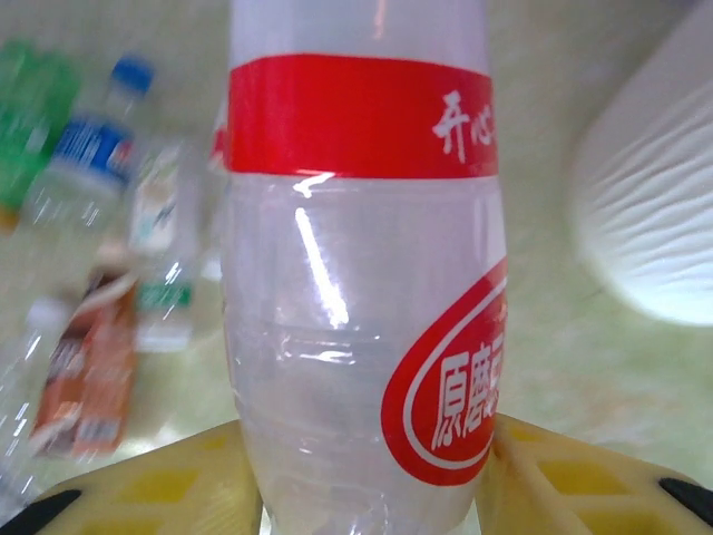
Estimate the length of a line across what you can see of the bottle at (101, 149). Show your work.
Actual span ≈ 16.2 cm
Opposite edges: (61, 223), (148, 63)
Span in the image = √((148 − 61)² + (223 − 63)²) = 182 px
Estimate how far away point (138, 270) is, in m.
0.349
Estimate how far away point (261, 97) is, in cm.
6.4
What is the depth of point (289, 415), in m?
0.065
